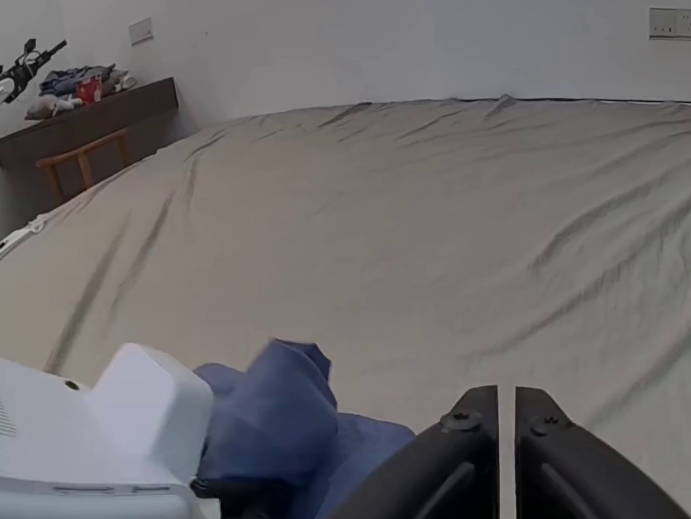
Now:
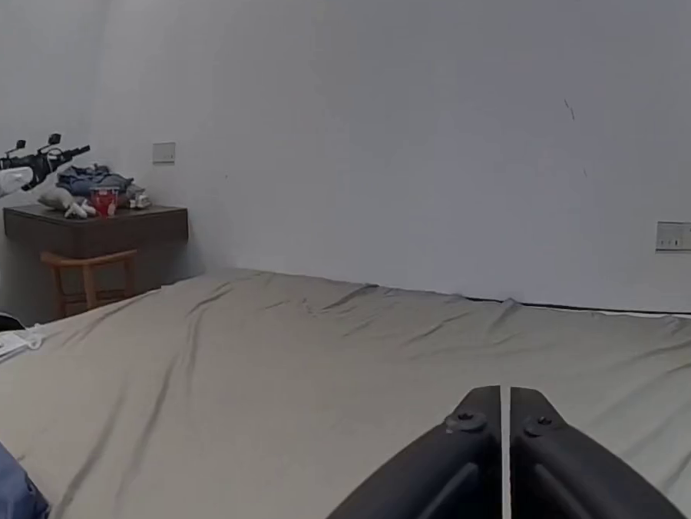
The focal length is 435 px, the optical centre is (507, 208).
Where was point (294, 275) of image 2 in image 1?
[287, 112]
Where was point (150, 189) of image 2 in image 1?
[132, 70]
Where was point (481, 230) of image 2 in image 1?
[468, 30]
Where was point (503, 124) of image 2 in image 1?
out of view
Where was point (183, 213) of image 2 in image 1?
[169, 82]
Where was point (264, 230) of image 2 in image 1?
[251, 75]
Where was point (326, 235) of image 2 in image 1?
[314, 64]
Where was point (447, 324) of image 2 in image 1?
[443, 120]
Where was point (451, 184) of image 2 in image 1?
out of view
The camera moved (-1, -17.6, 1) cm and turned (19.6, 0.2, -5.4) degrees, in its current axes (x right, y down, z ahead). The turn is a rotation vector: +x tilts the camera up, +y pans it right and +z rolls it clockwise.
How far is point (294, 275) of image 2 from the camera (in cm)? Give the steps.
Match in image 1: (287, 112)
Lens distortion: too large to triangulate
Depth by eye ≈ 153.4 cm
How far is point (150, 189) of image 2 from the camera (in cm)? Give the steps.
Match in image 1: (132, 70)
Lens distortion: too large to triangulate
Depth by eye ≈ 162.9 cm
